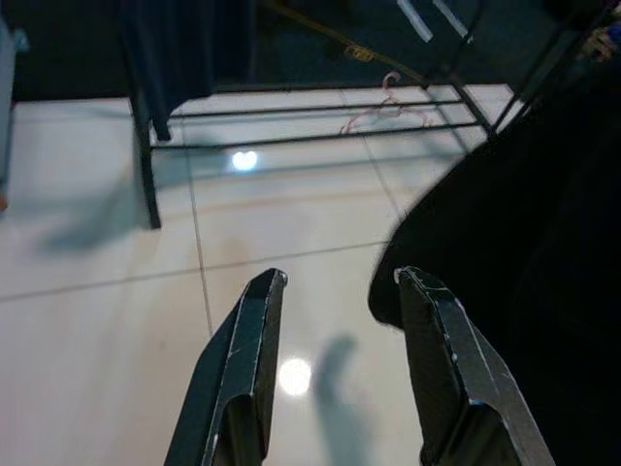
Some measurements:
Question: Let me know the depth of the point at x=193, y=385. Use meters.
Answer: It's about 0.071 m away.

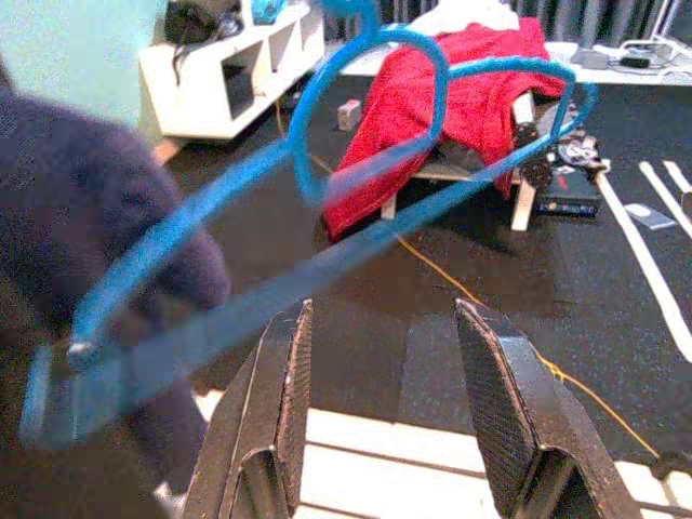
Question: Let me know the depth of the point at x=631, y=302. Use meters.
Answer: It's about 1.145 m away.

